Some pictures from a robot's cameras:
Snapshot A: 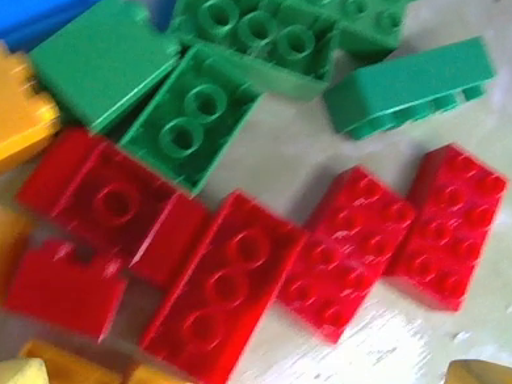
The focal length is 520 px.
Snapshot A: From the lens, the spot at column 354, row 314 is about 192 millimeters away.
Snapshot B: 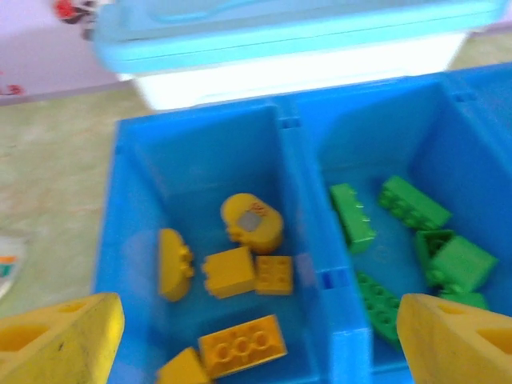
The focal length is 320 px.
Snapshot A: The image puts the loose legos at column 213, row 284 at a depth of 180 millimeters.
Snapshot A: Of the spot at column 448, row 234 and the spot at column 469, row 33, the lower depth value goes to the spot at column 448, row 234.
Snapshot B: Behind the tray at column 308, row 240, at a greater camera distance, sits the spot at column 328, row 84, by 77 millimeters.
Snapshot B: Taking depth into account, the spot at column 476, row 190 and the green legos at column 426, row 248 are 67 millimeters apart.
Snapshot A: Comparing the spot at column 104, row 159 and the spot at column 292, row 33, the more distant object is the spot at column 292, row 33.
